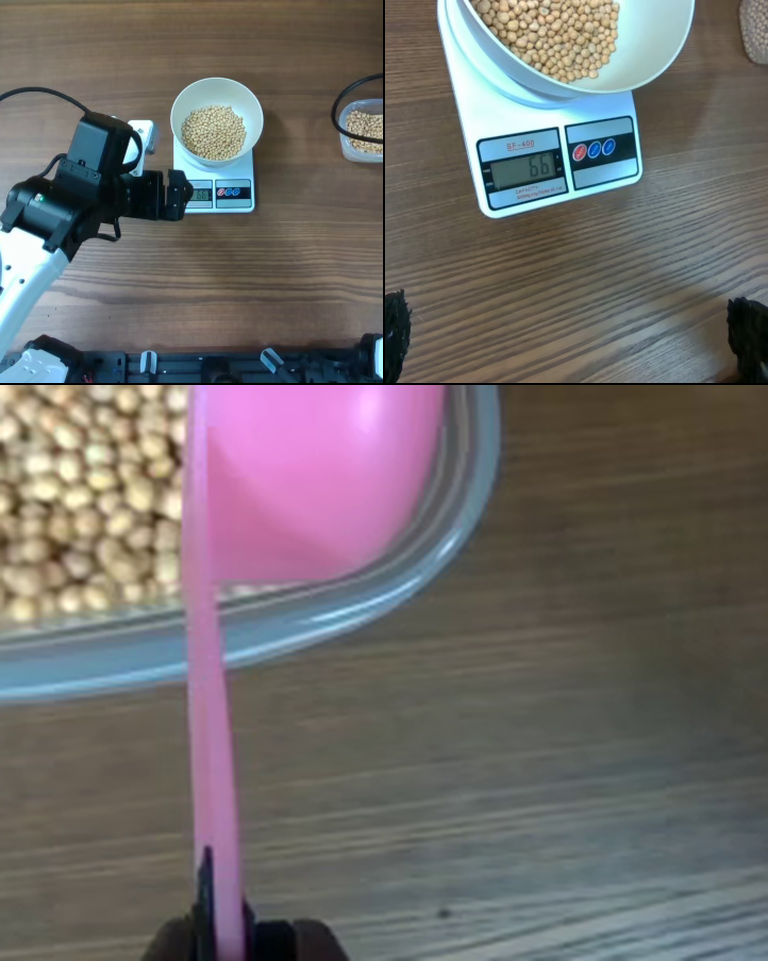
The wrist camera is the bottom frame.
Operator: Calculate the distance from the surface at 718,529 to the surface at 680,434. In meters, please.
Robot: 0.030
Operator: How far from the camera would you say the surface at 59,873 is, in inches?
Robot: 10.4
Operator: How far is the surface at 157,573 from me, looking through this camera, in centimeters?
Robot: 22.1
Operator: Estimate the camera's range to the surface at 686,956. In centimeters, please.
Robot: 32.4
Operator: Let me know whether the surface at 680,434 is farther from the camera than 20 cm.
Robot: Yes.
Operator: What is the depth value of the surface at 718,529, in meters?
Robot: 0.312
